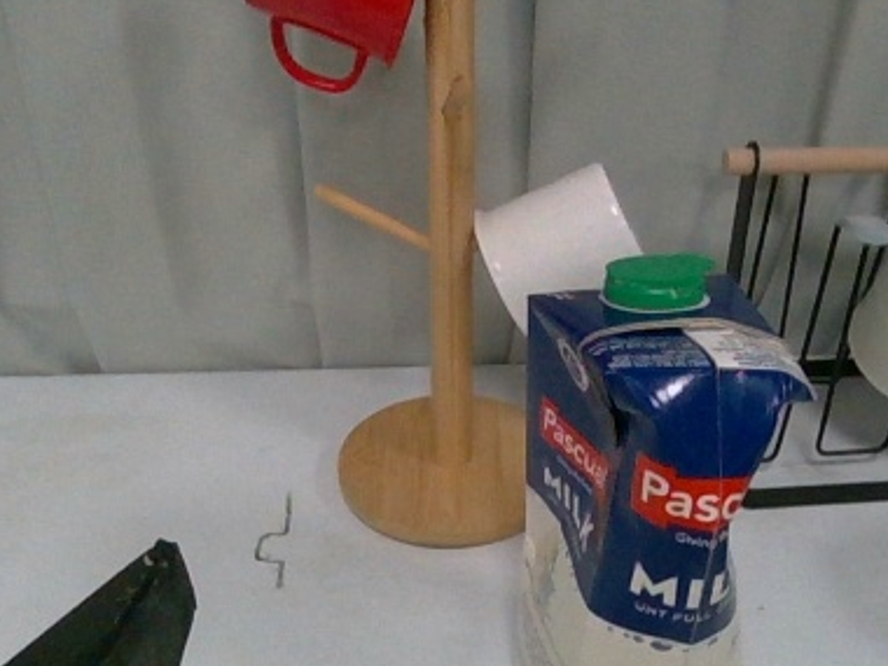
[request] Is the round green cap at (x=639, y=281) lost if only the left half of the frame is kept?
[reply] yes
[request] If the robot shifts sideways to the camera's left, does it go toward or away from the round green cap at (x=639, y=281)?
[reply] away from
